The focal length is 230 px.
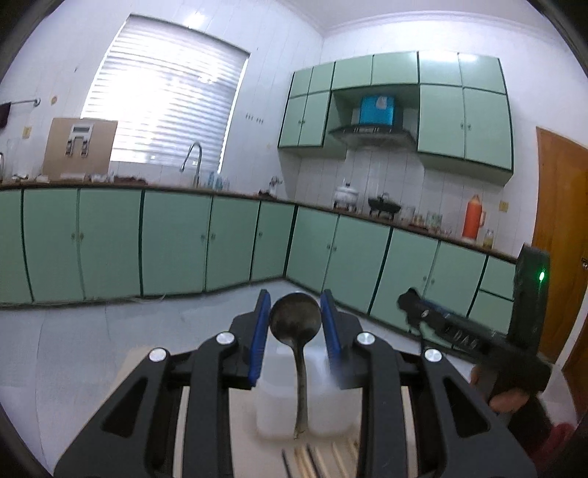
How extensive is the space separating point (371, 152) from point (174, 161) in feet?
6.305

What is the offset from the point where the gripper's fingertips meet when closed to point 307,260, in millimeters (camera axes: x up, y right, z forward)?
(-139, 108, 1929)

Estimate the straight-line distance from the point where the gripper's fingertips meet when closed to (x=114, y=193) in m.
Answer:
1.381

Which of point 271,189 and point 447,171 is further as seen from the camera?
point 271,189

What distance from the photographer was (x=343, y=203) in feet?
6.612

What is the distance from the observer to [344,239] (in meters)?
1.790

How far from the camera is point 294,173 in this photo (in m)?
2.764

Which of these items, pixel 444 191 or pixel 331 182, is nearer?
pixel 444 191

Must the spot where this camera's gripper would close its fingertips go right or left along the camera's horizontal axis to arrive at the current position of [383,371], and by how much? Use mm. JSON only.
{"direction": "right", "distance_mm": 30}

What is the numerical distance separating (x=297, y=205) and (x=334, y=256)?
2.015ft

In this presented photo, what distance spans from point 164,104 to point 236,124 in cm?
78.2

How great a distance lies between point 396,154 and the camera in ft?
6.425

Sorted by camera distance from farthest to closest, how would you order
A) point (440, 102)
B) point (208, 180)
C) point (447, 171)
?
point (208, 180), point (447, 171), point (440, 102)

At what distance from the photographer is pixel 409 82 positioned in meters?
1.357

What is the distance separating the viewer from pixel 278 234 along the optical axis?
2.057 m

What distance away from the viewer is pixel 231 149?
205.1 cm

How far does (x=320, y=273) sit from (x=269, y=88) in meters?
2.083

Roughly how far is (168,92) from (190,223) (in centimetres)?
122.9

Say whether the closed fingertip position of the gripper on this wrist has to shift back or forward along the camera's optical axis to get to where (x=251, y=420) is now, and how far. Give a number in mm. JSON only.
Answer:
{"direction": "forward", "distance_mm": 120}

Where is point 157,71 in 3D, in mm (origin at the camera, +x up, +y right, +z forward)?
(1453, -1179, 1250)

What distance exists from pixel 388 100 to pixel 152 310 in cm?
253.7

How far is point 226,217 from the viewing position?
158.9 cm

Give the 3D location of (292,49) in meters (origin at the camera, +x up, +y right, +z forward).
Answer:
(2.455, -0.037, 2.120)

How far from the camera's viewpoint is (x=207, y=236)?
150.8cm

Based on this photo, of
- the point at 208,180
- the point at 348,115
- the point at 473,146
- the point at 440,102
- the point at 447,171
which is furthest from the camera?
the point at 348,115

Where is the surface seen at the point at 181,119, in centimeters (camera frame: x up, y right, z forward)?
(107.2, -99.8, 159.6)

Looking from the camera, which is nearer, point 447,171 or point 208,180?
point 447,171
